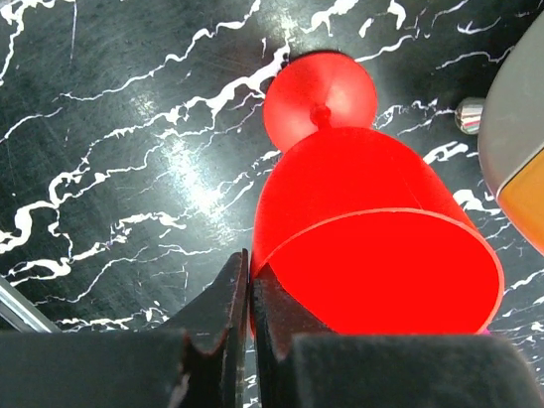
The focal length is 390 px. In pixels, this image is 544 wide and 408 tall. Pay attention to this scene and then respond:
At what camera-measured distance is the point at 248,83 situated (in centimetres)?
24.8

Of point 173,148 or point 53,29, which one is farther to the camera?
point 173,148

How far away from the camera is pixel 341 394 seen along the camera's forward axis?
0.030 m

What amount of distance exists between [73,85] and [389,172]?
203 mm

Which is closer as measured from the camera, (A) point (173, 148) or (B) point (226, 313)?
(B) point (226, 313)

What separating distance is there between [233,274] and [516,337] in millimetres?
423

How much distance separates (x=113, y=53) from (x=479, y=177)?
0.277 meters

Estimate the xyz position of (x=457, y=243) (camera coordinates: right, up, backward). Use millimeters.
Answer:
(66, -14, -141)

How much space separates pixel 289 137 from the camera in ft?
0.828

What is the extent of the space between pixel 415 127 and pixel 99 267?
0.262 meters

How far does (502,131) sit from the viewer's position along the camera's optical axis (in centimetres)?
21.2

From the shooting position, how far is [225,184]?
11.08 inches

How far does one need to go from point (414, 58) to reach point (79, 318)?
1.082 ft

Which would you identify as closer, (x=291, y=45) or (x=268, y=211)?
(x=268, y=211)

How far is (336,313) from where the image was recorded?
159 mm

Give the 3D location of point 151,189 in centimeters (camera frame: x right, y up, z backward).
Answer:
(-8.6, 1.1, -27.5)

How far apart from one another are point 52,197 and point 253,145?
0.147 m

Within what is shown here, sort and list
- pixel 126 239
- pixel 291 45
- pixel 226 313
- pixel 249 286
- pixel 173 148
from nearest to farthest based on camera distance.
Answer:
1. pixel 226 313
2. pixel 249 286
3. pixel 291 45
4. pixel 173 148
5. pixel 126 239

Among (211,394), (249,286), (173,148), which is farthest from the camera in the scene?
(173,148)

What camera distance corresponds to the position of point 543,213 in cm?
17.8

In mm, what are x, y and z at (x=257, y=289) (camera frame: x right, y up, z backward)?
(-4, -23, -106)

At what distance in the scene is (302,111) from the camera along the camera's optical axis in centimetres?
24.3

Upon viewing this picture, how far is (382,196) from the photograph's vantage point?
11.2cm
